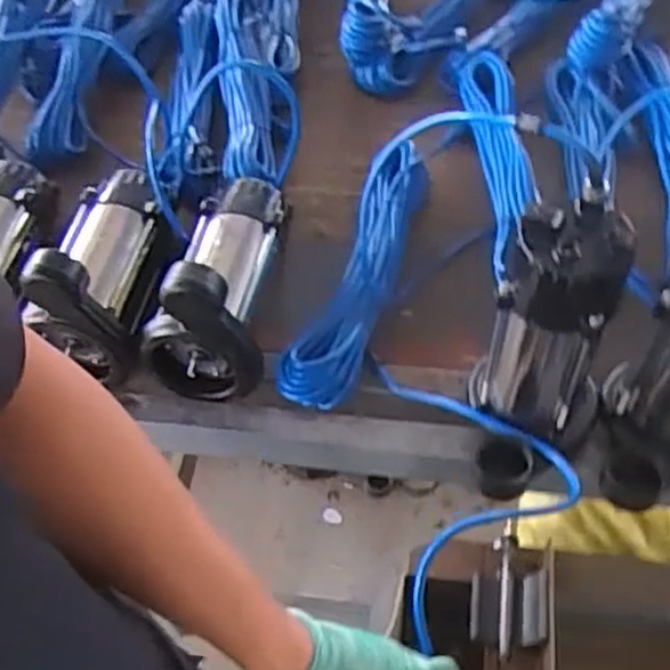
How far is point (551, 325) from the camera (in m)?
0.614
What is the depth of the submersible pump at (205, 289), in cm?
81.1
